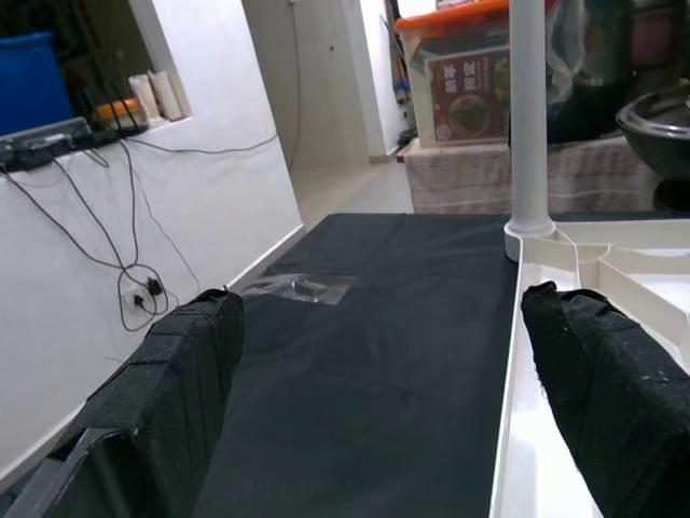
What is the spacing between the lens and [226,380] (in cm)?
9.3

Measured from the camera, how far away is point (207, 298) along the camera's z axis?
0.097 m

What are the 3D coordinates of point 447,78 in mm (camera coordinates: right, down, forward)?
(228, -387, 948)

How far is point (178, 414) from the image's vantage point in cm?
7.0

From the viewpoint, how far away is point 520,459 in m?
0.262

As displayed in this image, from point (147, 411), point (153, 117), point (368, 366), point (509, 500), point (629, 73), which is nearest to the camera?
point (147, 411)

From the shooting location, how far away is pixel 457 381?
1.165ft

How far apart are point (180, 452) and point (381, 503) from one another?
24.4 centimetres

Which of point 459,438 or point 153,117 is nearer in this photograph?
point 459,438

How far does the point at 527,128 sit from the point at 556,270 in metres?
0.142

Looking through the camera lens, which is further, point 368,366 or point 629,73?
point 629,73

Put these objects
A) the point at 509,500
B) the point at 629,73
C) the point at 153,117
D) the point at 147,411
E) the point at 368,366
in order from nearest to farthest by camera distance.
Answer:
1. the point at 147,411
2. the point at 509,500
3. the point at 368,366
4. the point at 629,73
5. the point at 153,117

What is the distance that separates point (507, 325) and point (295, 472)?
22.9cm

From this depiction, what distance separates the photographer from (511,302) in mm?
436

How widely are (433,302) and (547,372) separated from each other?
1.233ft

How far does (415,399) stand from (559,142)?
747 mm

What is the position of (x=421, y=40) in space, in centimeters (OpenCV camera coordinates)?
(17.0, -47.4, 95.7)

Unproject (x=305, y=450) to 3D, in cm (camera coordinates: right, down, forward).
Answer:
(-2.9, 14.7, 32.3)

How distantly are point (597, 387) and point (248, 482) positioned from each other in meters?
0.295

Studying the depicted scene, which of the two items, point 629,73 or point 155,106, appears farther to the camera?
point 155,106

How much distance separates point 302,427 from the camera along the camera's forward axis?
0.344 meters

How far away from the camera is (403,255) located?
572 millimetres

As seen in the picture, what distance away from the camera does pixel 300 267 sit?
1.957ft
